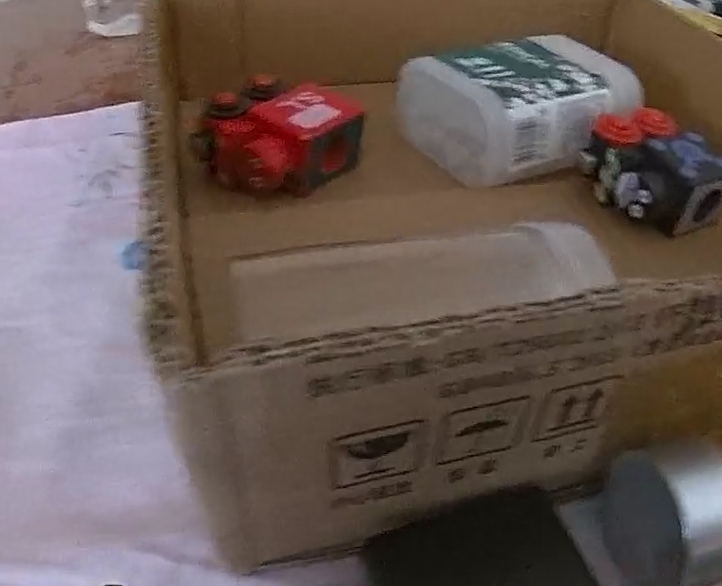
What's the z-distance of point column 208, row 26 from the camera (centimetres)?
Estimated at 31.0 centimetres.
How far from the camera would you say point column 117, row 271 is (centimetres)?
Looks like 25.2 centimetres.
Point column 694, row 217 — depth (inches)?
Maybe 10.0 inches.
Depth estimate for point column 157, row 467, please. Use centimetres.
I'd estimate 18.8 centimetres.
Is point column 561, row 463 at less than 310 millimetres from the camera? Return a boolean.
True
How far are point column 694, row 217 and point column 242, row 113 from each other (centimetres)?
About 17.6 centimetres.
